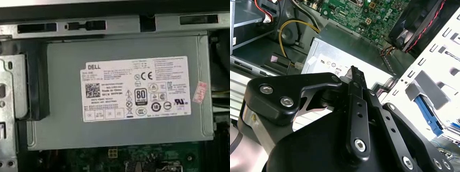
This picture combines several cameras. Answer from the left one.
Q: How far back from the lens is the grey power-supply box at pixel column 123, row 91? No need to be exact.
A: about 22 cm
Q: How about the grey power-supply box at pixel column 123, row 91, does it exceed 10 cm across? Reply YES or NO.
A: NO
